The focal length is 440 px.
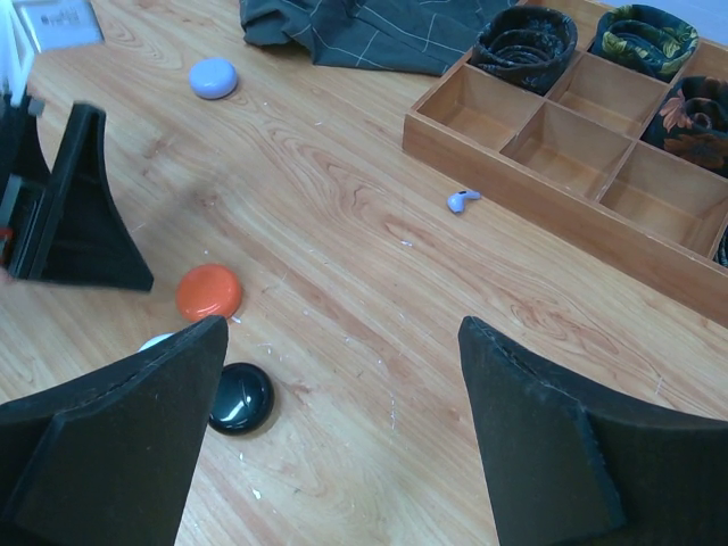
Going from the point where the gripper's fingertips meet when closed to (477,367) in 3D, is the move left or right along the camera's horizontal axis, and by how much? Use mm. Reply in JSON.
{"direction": "right", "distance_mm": 40}

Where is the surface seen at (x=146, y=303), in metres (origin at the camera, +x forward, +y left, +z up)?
(0.350, 0.171, -0.026)

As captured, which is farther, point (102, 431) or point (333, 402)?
point (333, 402)

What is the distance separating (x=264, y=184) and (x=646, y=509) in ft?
1.273

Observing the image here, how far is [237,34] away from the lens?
1.705ft

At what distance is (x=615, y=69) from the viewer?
1.352 feet

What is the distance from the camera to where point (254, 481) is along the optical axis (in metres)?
0.287

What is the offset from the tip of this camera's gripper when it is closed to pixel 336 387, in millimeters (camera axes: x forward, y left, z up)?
(168, 11, -64)

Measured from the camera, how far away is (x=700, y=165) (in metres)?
0.351

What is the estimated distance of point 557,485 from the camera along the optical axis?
0.256ft

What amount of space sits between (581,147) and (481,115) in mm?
100

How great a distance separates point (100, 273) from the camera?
0.270 meters

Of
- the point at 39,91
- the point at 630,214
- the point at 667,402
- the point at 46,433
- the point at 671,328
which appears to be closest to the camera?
the point at 46,433

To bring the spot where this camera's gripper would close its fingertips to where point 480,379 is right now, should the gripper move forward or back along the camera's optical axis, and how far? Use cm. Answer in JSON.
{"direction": "back", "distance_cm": 2.3}

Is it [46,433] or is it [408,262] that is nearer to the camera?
[46,433]

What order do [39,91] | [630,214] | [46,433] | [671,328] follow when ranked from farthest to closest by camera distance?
[39,91]
[630,214]
[671,328]
[46,433]

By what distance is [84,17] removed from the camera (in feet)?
0.828

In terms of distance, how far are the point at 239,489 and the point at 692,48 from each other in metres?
0.538

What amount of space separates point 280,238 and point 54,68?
0.360 m

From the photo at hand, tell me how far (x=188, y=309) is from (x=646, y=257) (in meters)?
0.348

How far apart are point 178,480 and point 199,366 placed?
0.098ft

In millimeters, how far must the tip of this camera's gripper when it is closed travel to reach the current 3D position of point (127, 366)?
69

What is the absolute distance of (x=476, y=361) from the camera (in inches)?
5.14

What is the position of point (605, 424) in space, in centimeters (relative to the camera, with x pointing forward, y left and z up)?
(6.4, -3.6, -2.2)

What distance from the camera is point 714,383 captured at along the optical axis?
315 millimetres

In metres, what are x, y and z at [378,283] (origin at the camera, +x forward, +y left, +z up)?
(0.357, -0.014, -0.011)

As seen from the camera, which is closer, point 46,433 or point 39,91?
point 46,433
